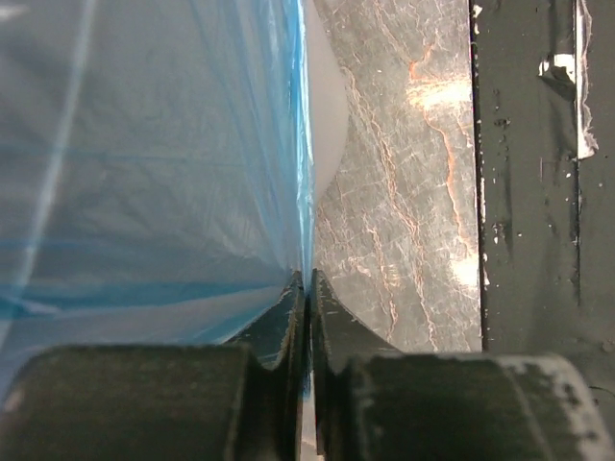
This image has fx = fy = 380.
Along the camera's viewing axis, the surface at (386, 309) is 0.297m out.
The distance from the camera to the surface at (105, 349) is 0.034m.
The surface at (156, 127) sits 0.278m from the camera.
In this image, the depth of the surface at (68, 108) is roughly 0.280m.
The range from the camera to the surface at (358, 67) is 0.281m.
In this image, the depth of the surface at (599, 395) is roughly 0.256m.
